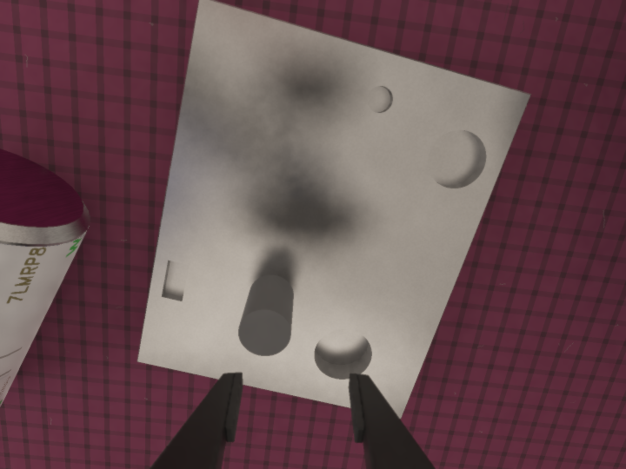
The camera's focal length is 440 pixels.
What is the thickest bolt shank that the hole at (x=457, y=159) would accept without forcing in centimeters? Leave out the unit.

2.3

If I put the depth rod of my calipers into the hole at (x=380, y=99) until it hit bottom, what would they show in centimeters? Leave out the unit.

0.5

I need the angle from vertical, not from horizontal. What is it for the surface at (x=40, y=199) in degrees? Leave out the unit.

0

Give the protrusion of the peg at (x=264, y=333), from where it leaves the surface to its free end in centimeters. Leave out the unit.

3.2

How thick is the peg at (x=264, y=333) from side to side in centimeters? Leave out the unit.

2.0

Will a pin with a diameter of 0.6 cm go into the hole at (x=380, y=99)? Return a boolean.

True

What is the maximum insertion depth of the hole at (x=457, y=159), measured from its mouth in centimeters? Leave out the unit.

0.6

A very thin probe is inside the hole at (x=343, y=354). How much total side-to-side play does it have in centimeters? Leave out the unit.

2.7

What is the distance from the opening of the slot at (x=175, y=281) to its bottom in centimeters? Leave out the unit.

0.4

